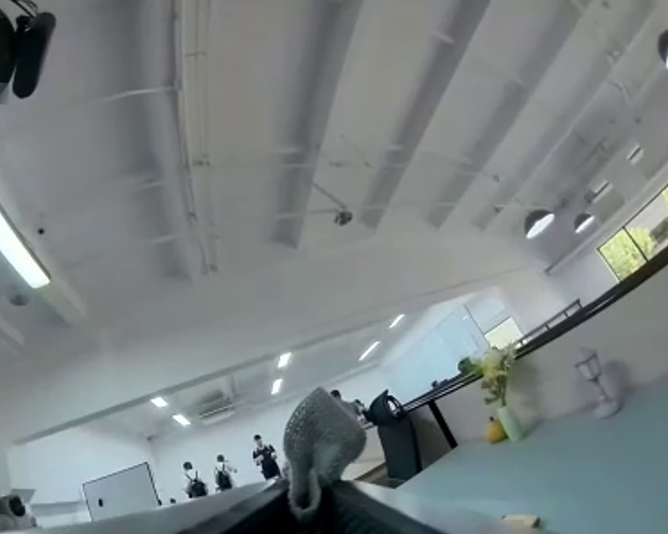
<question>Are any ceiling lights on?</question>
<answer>Yes, several ceiling lights are on.</answer>
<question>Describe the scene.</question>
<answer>A gripper holds up a grey, textured cloth in a large white room with a beamed ceiling. To the right is a pale blue-green surface with a vase of flowers and a small lamp-like ornament. Several people stand in the background near a whiteboard.</answer>
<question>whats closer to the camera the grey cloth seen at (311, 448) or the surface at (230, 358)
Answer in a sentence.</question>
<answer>In the depth comparison of the grey cloth seen at (311, 448) and the surface at (230, 358), the closer one is the grey cloth seen at (311, 448).</answer>
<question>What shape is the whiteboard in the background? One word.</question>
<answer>Rectangular</answer>
